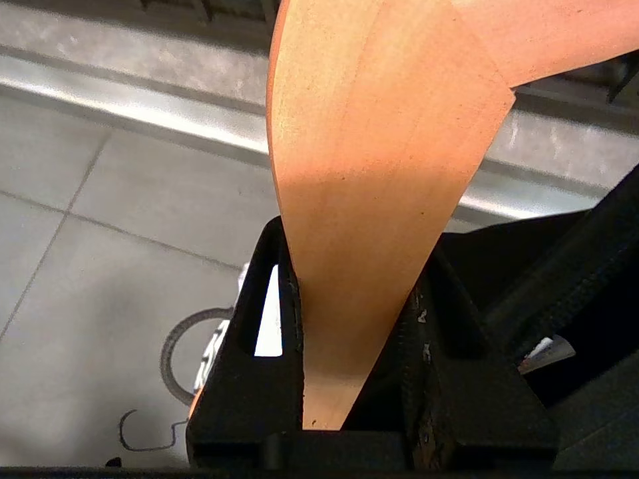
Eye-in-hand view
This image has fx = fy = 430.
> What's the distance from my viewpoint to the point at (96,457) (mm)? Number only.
820
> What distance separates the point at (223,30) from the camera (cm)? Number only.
70.6
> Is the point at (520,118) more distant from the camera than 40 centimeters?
Yes.
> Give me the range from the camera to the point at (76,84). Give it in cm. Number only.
92.7
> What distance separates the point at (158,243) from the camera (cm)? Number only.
94.6
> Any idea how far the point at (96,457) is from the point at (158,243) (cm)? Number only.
43.9
